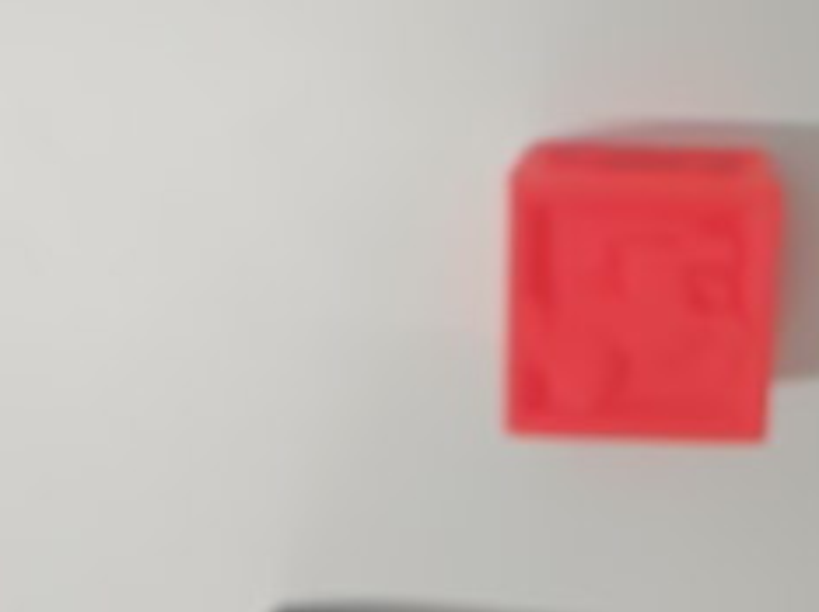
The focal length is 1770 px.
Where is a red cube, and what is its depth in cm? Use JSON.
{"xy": [649, 246], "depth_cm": 35.4}
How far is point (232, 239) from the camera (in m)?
0.404
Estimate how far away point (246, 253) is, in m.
0.404
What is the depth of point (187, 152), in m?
0.398
